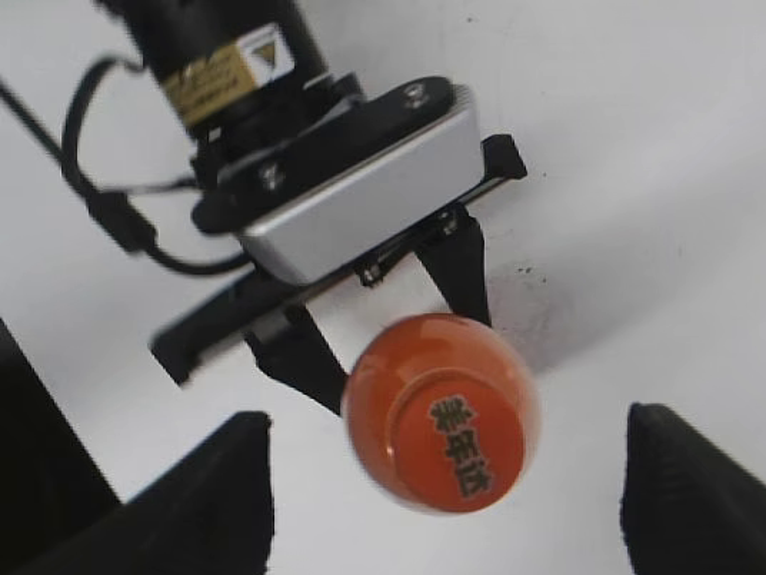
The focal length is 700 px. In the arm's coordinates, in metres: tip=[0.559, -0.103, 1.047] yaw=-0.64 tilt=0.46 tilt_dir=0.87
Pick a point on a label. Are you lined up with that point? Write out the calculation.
Label: pixel (255, 60)
Where the gripper would land: (429, 375)
Gap right in the image ≈ -0.061 m
Gap up in the image ≈ 0.118 m
Image right, in the arm's axes = (cos(yaw), sin(yaw)) = (cos(-0.64), sin(-0.64)) = (0.802, -0.597)
Image up, in the arm's axes = (-sin(yaw), cos(yaw)) = (0.597, 0.802)
Move = gap right * image right + gap up * image up = -0.061 * (0.802, -0.597) + 0.118 * (0.597, 0.802) = (0.022, 0.131) m
Goal = tip + move = (0.559, -0.103) + (0.022, 0.131) = (0.581, 0.028) m
Distance to move = sqrt(0.022^2 + 0.131^2) = 0.133 m
Lined up (within 0.02 m)? 0.133 >= 0.02, so no
